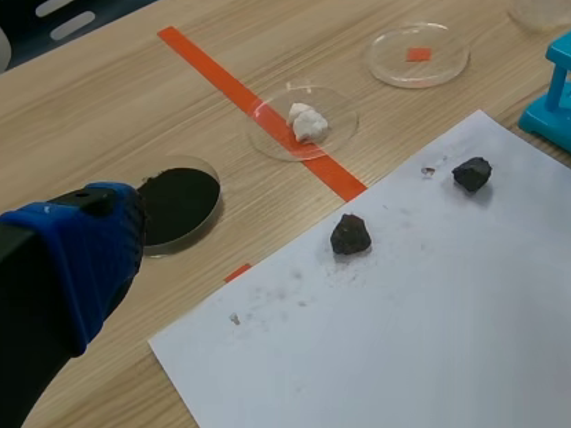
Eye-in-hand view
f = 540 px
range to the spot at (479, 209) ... 36 cm
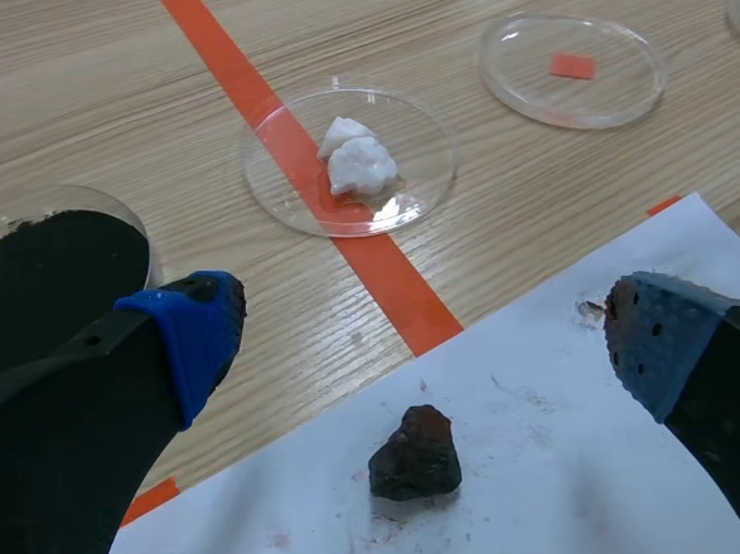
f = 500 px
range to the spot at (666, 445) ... 15 cm
